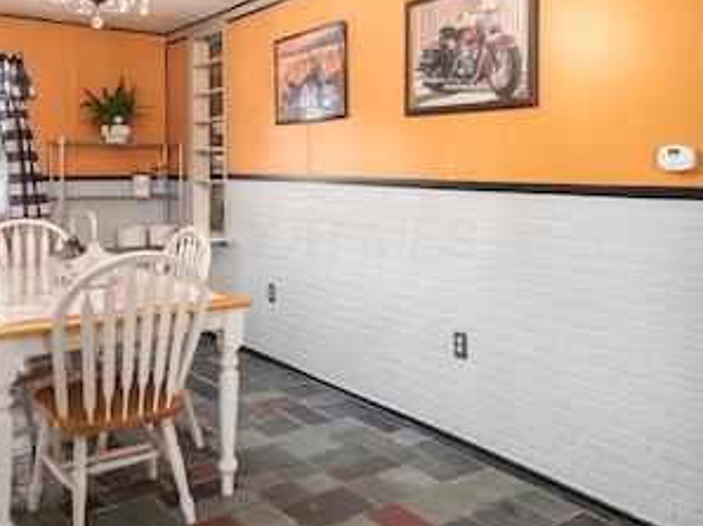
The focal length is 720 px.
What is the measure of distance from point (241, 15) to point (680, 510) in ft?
12.7

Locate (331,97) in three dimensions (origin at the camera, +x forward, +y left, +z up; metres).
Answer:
(4.03, 0.12, 0.93)

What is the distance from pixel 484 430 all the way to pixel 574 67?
5.18ft

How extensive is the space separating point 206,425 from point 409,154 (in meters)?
1.67

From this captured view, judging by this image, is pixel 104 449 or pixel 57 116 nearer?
pixel 104 449

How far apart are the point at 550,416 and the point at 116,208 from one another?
161 inches

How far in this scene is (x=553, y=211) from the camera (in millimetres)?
2917

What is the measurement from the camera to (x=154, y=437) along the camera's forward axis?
273 cm

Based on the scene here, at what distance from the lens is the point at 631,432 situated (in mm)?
2684

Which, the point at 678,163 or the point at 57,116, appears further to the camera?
the point at 57,116

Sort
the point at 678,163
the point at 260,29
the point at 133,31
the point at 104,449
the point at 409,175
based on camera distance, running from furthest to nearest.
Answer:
the point at 133,31 > the point at 260,29 > the point at 409,175 > the point at 104,449 > the point at 678,163

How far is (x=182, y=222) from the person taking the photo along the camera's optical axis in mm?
5792

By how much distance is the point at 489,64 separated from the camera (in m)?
3.11

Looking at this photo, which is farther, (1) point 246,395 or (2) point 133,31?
(2) point 133,31

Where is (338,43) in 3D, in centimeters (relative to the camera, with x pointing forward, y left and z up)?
(395, 8, 122)

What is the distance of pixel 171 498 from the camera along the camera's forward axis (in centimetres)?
278

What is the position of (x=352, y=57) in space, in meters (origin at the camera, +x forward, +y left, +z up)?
(3.89, 0.00, 1.12)

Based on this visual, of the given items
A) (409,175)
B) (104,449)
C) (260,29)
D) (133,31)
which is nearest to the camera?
(104,449)

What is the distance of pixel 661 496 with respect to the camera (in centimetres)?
259

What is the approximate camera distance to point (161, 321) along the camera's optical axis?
93.7 inches

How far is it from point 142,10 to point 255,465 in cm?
205

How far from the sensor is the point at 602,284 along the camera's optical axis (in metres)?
2.75

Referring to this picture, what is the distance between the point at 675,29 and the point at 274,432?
2.40m
